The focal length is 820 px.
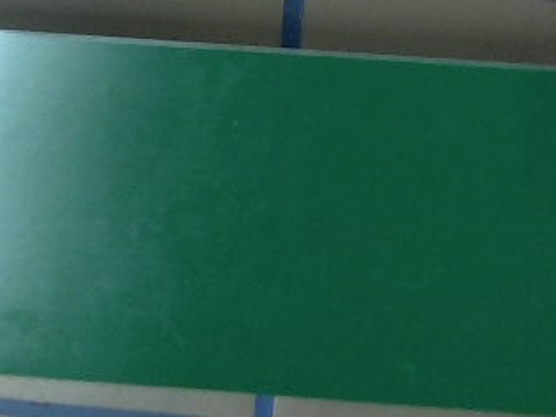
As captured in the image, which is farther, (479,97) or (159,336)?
(159,336)

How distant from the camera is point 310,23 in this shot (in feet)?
1.324

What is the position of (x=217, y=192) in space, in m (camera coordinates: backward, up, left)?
(-0.347, 0.007, 0.026)

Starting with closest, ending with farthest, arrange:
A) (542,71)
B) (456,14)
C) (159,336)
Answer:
(542,71) → (159,336) → (456,14)

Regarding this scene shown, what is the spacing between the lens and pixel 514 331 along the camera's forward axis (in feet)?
1.148

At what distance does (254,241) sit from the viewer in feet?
1.147

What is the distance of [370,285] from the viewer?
35.0 centimetres

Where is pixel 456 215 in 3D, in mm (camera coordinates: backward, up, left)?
(-344, -3, -75)

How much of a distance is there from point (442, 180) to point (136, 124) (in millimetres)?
131

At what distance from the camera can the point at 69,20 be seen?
409 mm

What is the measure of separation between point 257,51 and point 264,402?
0.195 m

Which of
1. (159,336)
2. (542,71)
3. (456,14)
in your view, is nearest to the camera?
(542,71)

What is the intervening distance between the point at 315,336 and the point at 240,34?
0.509 ft

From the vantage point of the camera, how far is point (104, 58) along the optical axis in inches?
13.41

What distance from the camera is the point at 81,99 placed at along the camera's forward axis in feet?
1.128

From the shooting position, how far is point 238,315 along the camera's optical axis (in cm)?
35.4

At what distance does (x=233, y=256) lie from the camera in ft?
1.151

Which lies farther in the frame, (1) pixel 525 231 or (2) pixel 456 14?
(2) pixel 456 14

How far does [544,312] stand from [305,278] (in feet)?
0.333

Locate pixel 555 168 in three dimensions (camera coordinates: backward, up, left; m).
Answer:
(-0.339, 0.017, -0.115)

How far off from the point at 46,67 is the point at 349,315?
0.166m

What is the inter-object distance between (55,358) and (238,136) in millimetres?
124
